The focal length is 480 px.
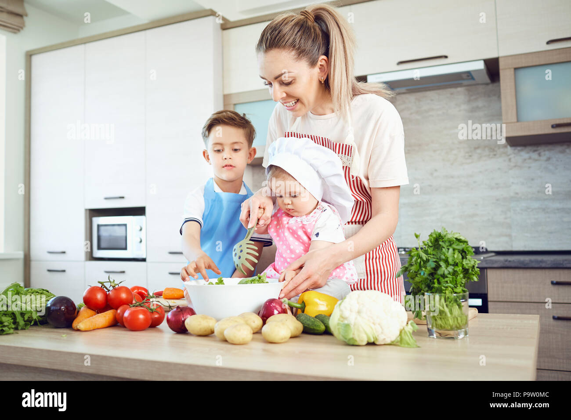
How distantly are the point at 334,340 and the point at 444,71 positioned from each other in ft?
7.01

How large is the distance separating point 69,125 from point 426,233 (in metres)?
2.70

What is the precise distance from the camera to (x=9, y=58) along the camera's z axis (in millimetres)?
3592

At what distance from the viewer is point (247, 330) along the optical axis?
79cm

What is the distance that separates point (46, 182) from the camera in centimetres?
363

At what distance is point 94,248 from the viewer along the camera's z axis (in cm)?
339

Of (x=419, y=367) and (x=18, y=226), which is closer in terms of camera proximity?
(x=419, y=367)

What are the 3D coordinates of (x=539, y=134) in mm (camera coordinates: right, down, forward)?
(1285, -384, 2408)

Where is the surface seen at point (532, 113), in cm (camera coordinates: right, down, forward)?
(127, -50, 245)

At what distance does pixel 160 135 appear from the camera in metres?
3.19

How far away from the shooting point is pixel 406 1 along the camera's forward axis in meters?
2.66

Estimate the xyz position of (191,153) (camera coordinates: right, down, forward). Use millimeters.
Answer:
(-610, -365, 3076)

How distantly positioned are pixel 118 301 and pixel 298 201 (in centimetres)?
47

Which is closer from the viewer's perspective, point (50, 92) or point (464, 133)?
point (464, 133)

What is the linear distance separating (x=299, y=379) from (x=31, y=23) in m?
4.07

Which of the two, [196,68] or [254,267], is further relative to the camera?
[196,68]

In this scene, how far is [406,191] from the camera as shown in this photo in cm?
299

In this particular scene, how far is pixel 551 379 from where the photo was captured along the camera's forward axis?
2.12 meters

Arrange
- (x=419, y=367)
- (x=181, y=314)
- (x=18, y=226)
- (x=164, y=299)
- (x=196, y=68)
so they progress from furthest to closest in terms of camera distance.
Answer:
(x=18, y=226) > (x=196, y=68) > (x=164, y=299) > (x=181, y=314) > (x=419, y=367)

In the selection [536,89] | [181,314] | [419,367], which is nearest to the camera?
[419,367]

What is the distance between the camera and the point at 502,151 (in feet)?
9.09

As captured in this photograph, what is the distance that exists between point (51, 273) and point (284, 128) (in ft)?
9.06

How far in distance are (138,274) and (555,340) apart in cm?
242
